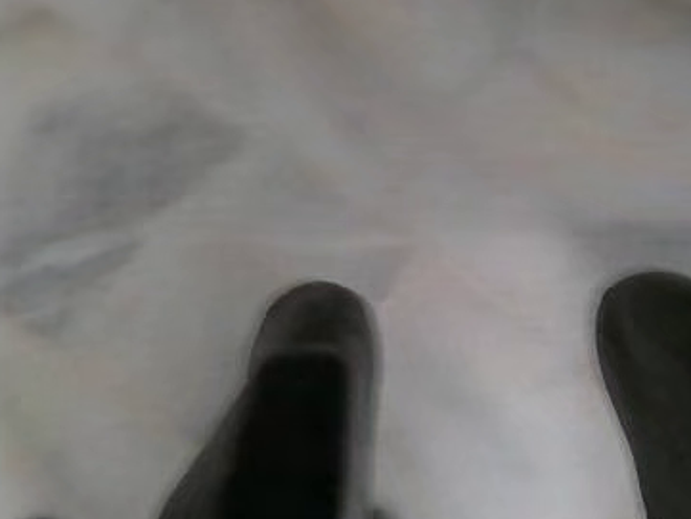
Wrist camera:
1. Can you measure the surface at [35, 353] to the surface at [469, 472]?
37.6 cm.
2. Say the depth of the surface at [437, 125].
67.8 cm.
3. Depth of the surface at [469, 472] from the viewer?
60.7 cm.
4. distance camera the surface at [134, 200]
68.8 cm.
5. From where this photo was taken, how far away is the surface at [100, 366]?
65.9 cm.
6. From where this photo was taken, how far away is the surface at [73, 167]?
71.0 cm.
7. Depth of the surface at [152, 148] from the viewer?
70.2 cm.
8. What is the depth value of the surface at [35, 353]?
66.6 cm.
